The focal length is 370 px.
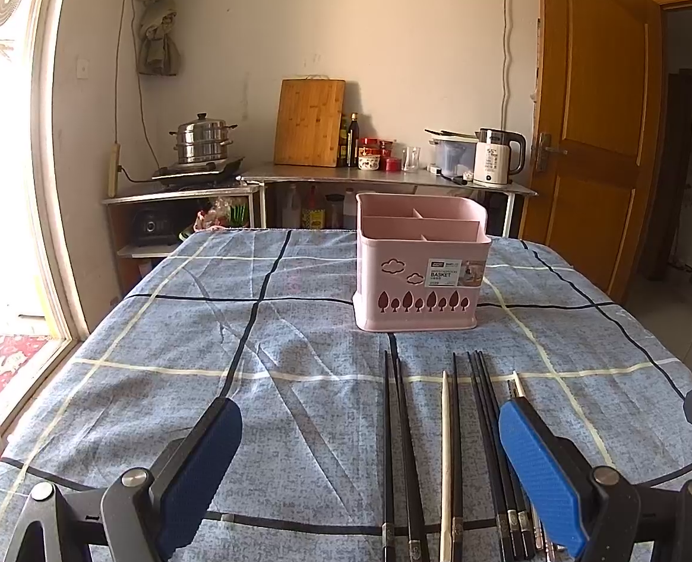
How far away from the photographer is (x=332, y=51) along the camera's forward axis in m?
1.541

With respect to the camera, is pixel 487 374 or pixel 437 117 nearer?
pixel 487 374

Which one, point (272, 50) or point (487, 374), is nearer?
point (487, 374)

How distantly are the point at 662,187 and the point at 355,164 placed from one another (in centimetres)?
260.8

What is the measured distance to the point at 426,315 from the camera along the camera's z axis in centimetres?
41.8

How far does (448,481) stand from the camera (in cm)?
22.4

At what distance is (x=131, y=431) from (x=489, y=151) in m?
1.442

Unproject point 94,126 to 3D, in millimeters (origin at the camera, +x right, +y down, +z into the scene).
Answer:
(-1061, -656, 1163)

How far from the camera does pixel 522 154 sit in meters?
1.282

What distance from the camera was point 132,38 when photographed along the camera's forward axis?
4.012 feet

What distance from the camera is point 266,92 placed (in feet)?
5.340

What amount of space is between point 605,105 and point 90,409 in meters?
1.985

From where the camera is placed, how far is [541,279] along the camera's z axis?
556 mm

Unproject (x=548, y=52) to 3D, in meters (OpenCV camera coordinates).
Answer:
(0.849, -1.015, 1.176)

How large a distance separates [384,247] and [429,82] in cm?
158.4

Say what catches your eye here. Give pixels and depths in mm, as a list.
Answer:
- steamer pot (202,141): 1408 mm
- blue checked tablecloth (283,361): 355 mm
- steel counter (378,177): 1436 mm
- wooden door (591,123): 1289 mm
- pink utensil basket (416,266): 391 mm
- kettle (496,159): 1304 mm

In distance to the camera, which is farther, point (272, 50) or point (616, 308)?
point (272, 50)

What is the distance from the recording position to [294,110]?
5.326 feet
